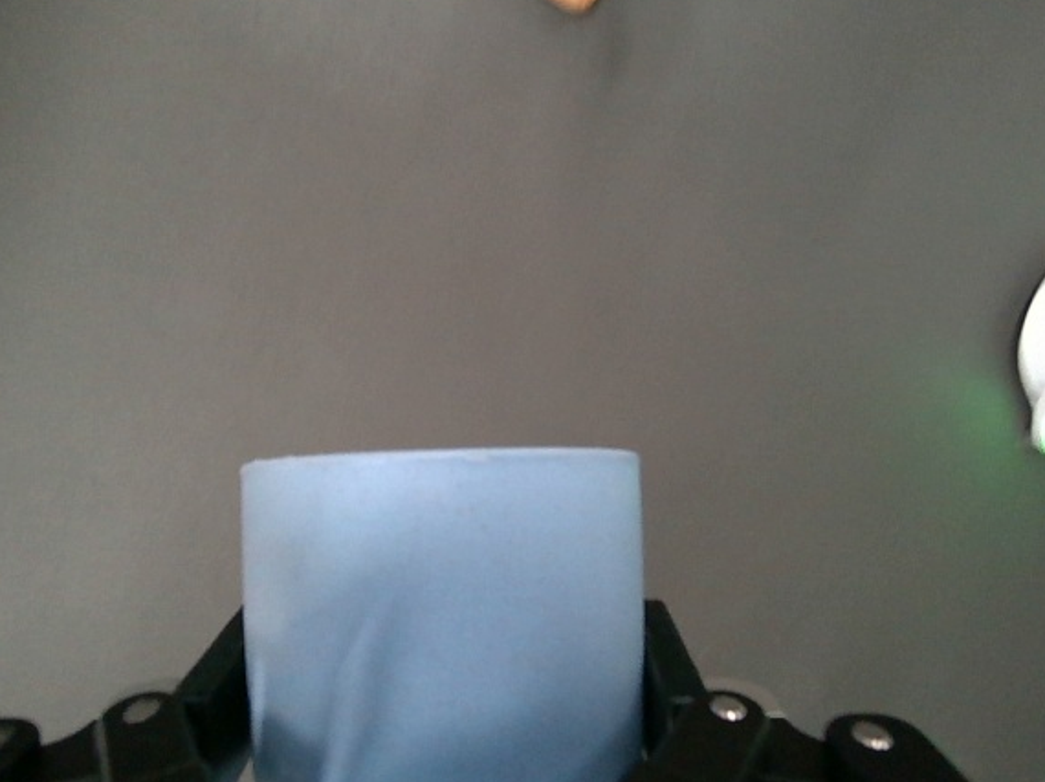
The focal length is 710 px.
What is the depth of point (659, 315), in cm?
50.3
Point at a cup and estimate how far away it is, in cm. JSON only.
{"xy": [442, 597], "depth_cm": 10.8}
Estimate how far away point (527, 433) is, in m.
0.51
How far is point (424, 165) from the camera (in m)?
0.47
